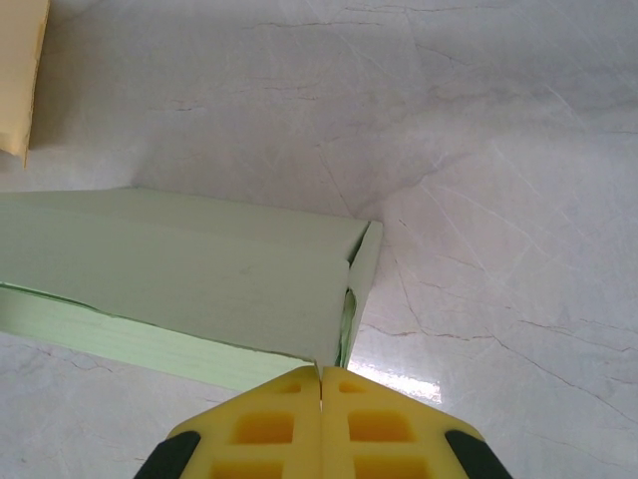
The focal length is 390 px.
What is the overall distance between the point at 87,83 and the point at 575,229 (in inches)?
11.02

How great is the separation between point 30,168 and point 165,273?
8.30 inches

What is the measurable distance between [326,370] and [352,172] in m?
0.137

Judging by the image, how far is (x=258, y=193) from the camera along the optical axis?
22.0cm

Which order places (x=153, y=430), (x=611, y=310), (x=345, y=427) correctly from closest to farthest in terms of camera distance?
(x=345, y=427) < (x=611, y=310) < (x=153, y=430)

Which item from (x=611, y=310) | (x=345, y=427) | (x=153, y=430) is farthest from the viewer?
(x=153, y=430)

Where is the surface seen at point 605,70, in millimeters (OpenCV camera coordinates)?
(130, -76, 173)

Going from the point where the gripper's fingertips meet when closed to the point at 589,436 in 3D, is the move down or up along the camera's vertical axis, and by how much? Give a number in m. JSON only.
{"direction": "down", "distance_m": 0.066}

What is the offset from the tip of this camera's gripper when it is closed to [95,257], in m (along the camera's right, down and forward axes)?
(-0.065, -0.030, 0.021)

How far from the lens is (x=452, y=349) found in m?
0.210

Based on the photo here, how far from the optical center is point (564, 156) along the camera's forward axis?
0.598 feet

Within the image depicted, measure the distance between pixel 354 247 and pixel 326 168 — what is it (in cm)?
7.1

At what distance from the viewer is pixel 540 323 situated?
197 millimetres

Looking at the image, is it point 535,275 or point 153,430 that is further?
point 153,430

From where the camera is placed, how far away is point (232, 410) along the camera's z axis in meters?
0.070

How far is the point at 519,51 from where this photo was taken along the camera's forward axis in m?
0.179

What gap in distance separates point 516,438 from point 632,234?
0.120 m

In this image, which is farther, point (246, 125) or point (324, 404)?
point (246, 125)

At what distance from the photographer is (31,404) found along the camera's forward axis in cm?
28.7

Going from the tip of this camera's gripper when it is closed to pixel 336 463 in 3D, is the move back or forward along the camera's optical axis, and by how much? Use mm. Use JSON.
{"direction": "back", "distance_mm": 38}

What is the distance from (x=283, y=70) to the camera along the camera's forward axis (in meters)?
0.205

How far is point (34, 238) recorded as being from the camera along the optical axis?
0.124 m

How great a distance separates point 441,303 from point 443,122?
9.3cm

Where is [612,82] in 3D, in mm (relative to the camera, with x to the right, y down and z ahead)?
(133, -71, 173)

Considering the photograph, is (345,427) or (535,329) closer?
(345,427)

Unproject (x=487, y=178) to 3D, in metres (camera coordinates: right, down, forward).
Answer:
(0.085, -0.031, 0.191)

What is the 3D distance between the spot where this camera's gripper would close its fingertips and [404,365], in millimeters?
138
